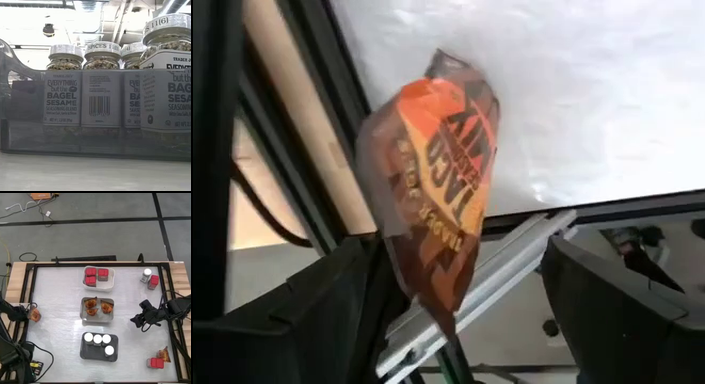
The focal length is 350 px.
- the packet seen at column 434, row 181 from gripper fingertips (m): 0.03
